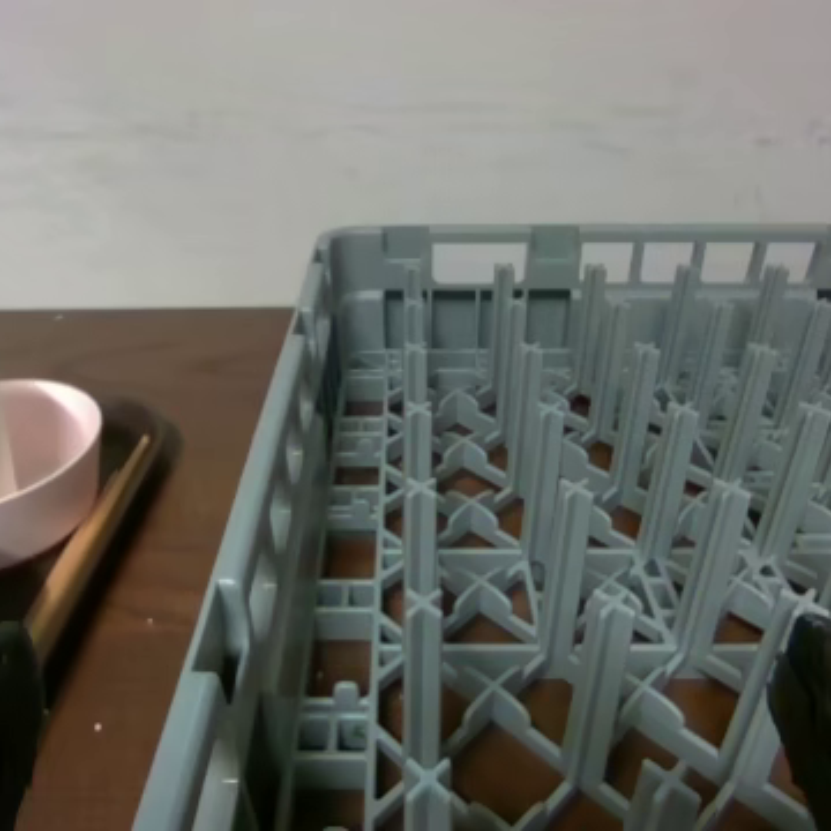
1. Quick check: fingertips to the chopstick at (75,564), along the approach axis, how far?
approx. 19.8 cm
2. How far are the pincers' tips from the bowl at (15,527)?
approx. 28.7 cm
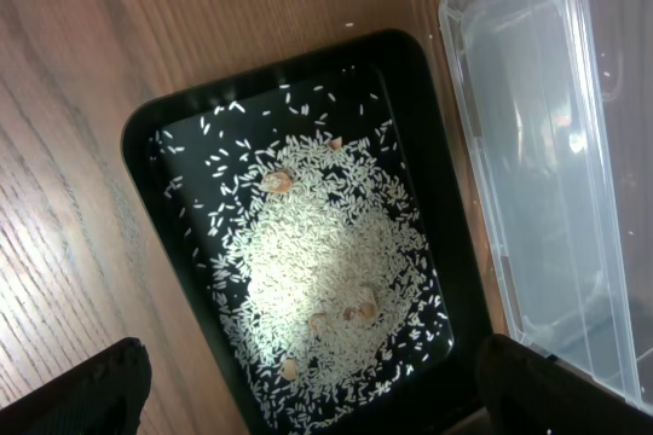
3. Quick check: fingertips to the black tray at (432,398), along the approach axis, how far?
approx. 15.5 cm
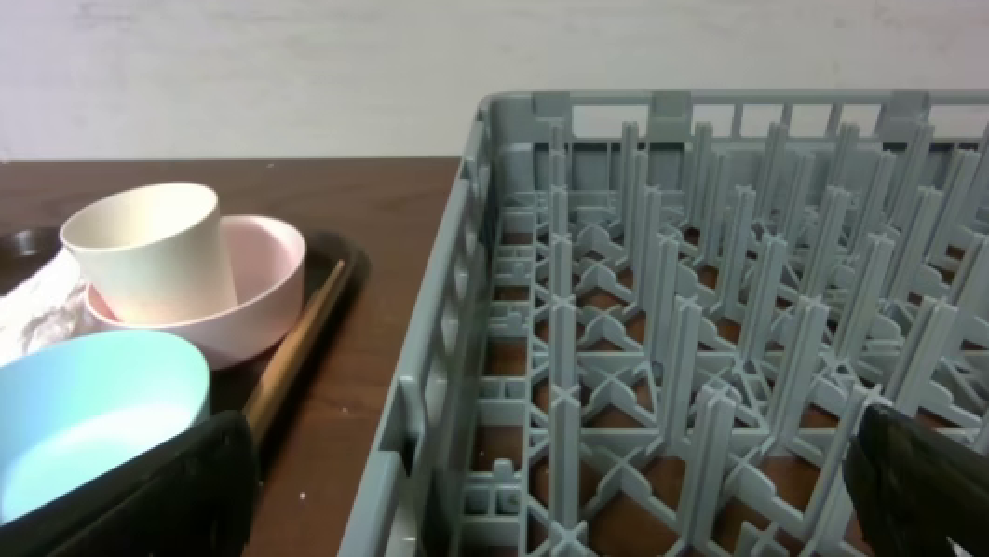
4. Quick check: fingertips to the bowl at (235,334), along the approach axis, how far?
approx. 20.4 cm
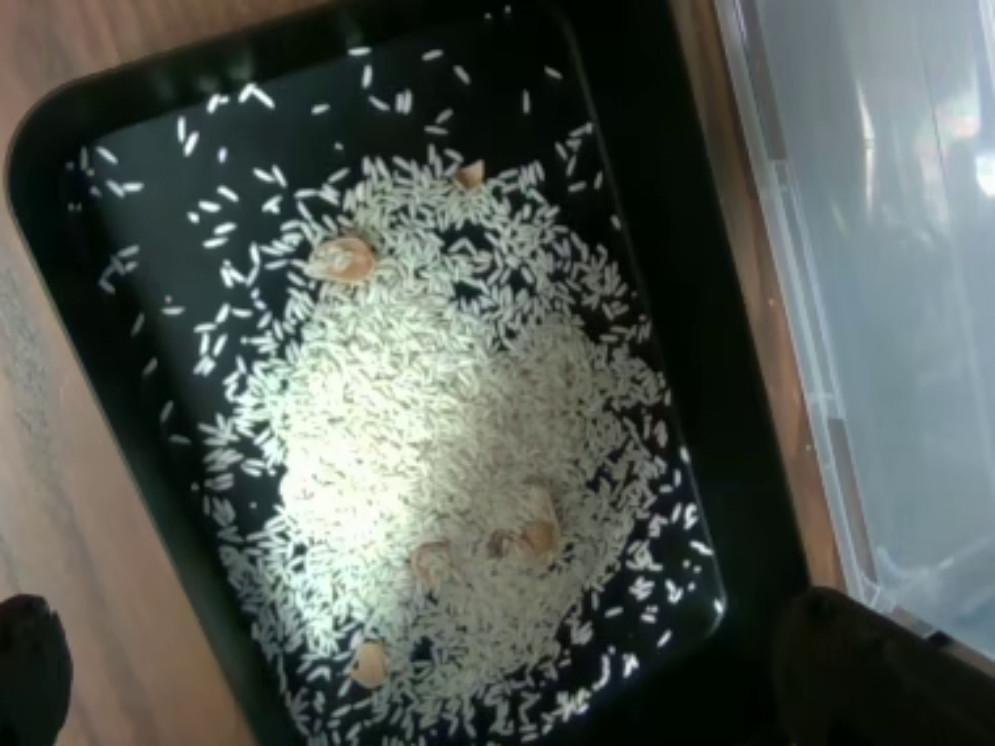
5. Quick check: fingertips to the black tray at (679,728), along the approach axis, how far?
approx. 15.4 cm
